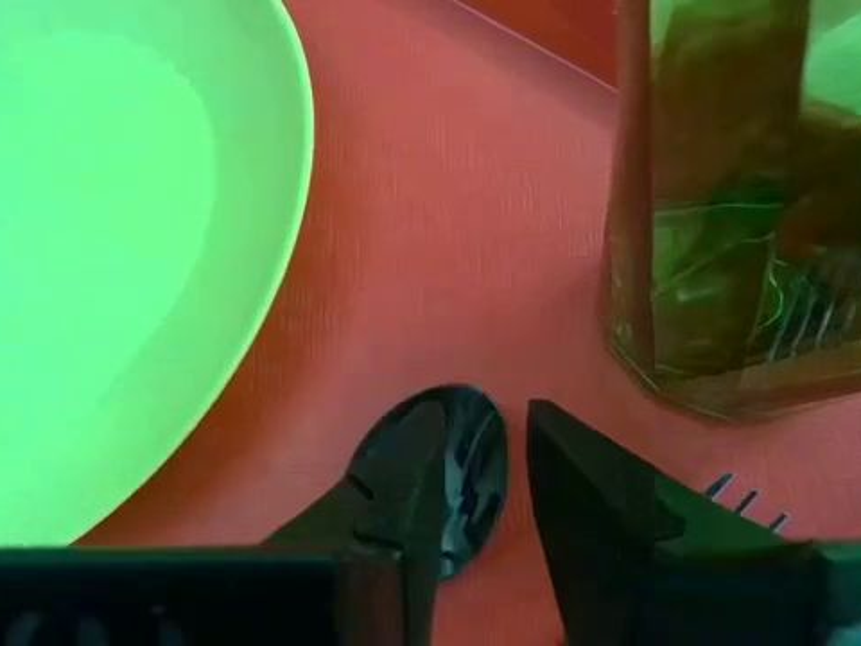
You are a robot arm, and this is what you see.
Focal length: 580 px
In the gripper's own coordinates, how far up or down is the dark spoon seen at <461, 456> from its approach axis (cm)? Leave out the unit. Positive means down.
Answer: 2.3
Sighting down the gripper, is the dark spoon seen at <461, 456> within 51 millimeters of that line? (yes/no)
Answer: yes
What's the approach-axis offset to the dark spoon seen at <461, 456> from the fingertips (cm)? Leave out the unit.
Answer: 2.3
